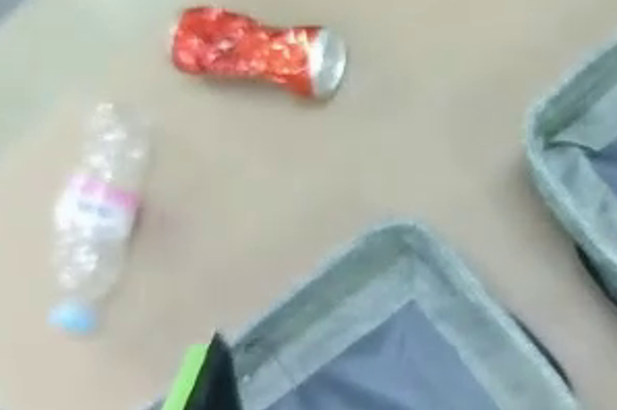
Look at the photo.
Input: To grasp the red can, what opening width is needed?
A) 4.0 centimeters B) 2.7 centimeters
Output: A
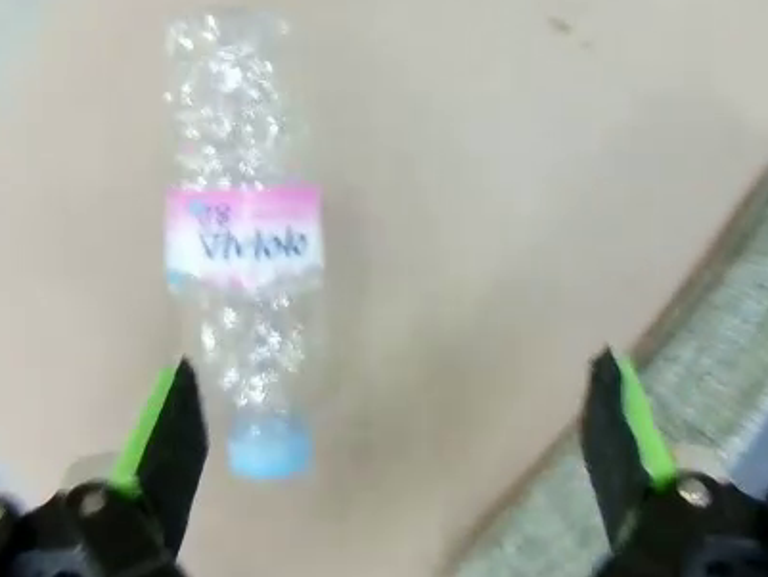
Input: To grasp the bottle, what opening width is needed?
A) 9.0 centimeters B) 2.0 centimeters C) 3.3 centimeters D) 5.4 centimeters
Output: D
